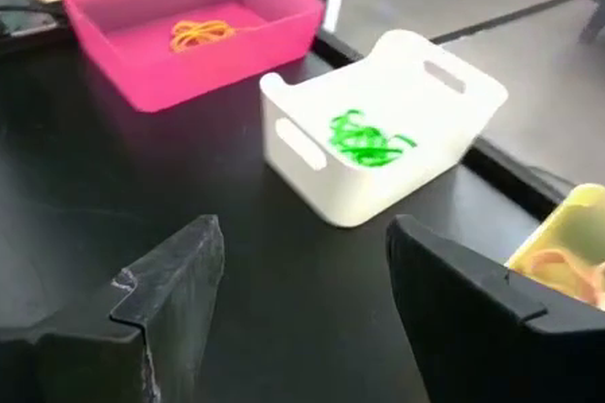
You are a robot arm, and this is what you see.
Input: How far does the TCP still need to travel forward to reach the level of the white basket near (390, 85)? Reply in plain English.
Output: To be level with the white basket near (390, 85), the gripper must still advance 38 cm.
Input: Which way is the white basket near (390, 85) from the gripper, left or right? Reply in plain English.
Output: To bring the tool in line with the white basket near (390, 85), nudge it right.
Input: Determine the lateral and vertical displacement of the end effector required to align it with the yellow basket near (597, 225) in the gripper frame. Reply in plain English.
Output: Aligning the claw with the yellow basket near (597, 225) in gripper coordinates takes 25 cm right and 11 cm down.
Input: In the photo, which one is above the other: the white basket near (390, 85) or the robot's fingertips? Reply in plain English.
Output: In the photo, the white basket near (390, 85) is above the robot's fingertips.
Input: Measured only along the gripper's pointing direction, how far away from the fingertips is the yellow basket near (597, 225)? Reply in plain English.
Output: For the fingertips to be even with the yellow basket near (597, 225), the arm must advance 21 cm.
